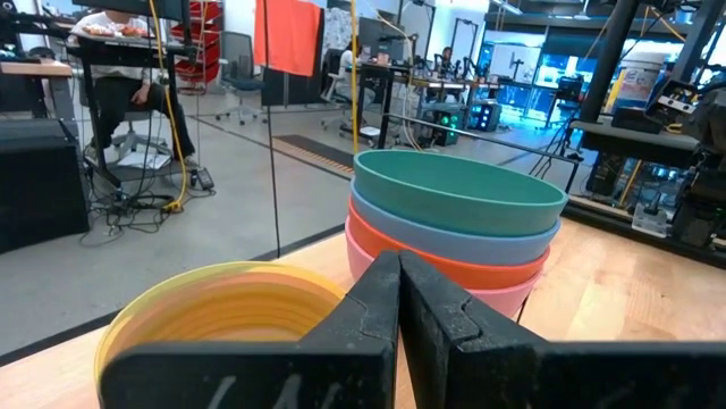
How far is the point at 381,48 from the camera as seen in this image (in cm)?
403.6

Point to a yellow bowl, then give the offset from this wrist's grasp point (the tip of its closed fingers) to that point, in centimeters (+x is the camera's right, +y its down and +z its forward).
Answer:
(216, 312), offset (-9.9, 4.3, 10.8)

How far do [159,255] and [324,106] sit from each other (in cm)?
400.2

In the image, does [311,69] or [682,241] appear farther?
[311,69]

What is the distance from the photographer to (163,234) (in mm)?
2006

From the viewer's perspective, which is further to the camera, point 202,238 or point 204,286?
point 202,238

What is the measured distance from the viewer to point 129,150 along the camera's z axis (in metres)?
2.60

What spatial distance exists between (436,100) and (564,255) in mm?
4336

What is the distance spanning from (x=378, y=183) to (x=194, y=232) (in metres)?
2.10

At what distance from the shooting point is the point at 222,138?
3.81 meters

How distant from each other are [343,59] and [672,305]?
444.3 cm

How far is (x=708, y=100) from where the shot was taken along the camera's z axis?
0.46 meters

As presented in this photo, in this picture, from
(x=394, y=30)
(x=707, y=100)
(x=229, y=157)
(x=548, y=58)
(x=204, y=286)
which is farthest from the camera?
(x=548, y=58)

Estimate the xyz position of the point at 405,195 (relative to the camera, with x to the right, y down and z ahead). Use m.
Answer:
(0.023, -0.007, 0.212)

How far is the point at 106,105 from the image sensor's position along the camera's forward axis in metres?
2.32

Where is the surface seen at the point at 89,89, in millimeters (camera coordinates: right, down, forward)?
(-1651, -709, 2164)

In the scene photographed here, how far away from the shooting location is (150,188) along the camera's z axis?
2.37 meters

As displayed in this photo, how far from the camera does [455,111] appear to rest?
4.71 metres
